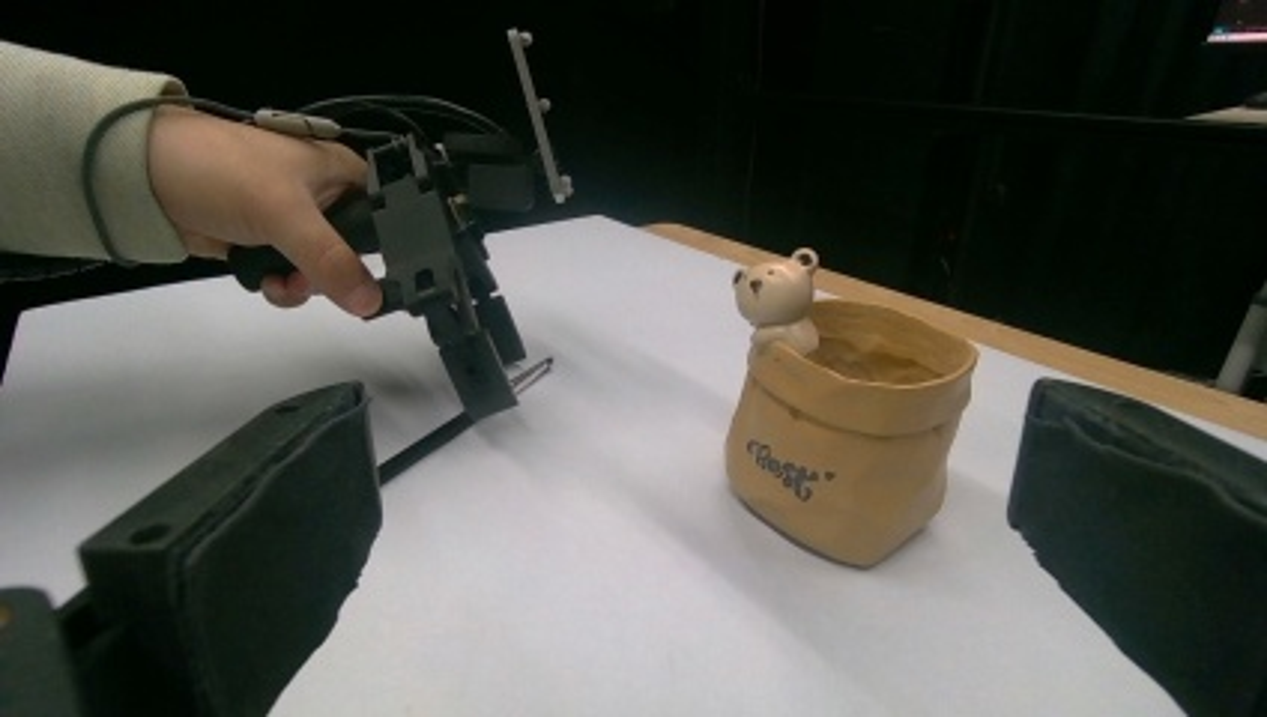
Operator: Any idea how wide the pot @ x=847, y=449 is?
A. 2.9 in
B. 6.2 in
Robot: A. 2.9 in
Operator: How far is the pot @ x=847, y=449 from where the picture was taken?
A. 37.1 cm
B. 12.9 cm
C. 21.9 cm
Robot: C. 21.9 cm
